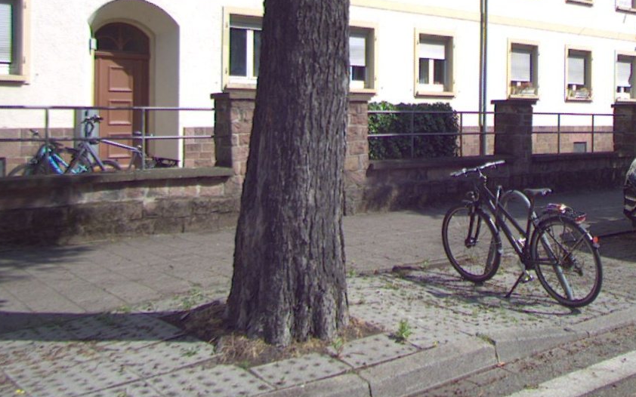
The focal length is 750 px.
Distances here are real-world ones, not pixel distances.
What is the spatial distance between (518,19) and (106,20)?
11.7 metres

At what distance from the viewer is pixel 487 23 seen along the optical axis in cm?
2002

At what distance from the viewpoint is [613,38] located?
2365 cm

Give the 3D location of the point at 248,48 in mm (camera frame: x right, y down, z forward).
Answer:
(-1487, -3132, 16240)

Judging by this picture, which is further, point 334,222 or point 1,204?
point 334,222

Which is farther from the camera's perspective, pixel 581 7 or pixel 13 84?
pixel 581 7

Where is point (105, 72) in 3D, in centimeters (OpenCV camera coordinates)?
(-419, -242, 1511)

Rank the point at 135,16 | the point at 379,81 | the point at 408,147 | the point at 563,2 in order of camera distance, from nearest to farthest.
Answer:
1. the point at 408,147
2. the point at 135,16
3. the point at 379,81
4. the point at 563,2

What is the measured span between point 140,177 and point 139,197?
8.2 inches

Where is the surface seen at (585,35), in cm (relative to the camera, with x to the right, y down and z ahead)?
(850, -493, 2278)

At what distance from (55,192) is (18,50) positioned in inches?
254

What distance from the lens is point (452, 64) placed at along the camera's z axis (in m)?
19.6

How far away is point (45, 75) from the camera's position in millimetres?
13809

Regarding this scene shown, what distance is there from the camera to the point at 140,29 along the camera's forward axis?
1541cm

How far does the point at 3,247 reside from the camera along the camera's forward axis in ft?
25.6

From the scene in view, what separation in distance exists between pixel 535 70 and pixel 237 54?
8.96 metres

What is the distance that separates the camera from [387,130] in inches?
448

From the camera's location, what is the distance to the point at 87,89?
47.1 feet

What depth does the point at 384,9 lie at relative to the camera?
59.3 feet

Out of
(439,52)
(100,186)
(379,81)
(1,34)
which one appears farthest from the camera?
(439,52)

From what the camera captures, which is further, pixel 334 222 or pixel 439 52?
pixel 439 52

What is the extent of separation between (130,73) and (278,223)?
7.35 metres

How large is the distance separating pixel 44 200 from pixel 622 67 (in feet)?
70.0
